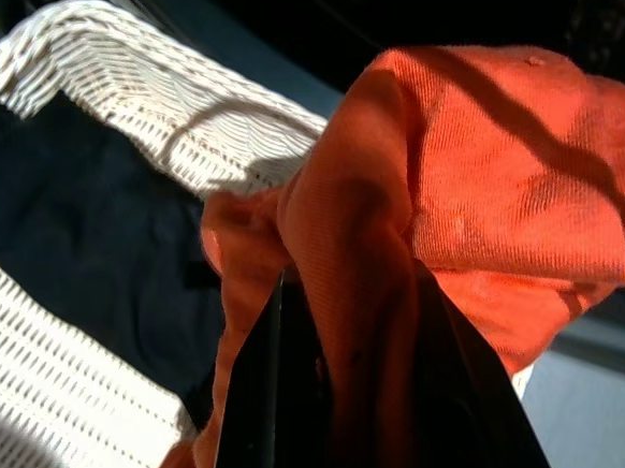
What is the depth value of the spot at [367, 400]? around 0.078 m
How far does the camera sit from the spot at [582, 256]? around 0.107 m
I'm wondering how far the spot at [85, 442] is from the spot at [317, 227]. around 0.222 m
Looking at this photo, what's the depth of the spot at [444, 213]? around 0.109 m
What is the true 3D distance from the spot at [582, 256] to the spot at [367, 400]? around 0.070 m
How far from the spot at [308, 222] is the spot at [450, 110]? around 0.050 m
Find the depth of the spot at [450, 110]. around 0.109 m
Checking: how far is the spot at [85, 442] from my camera right now? around 0.231 m
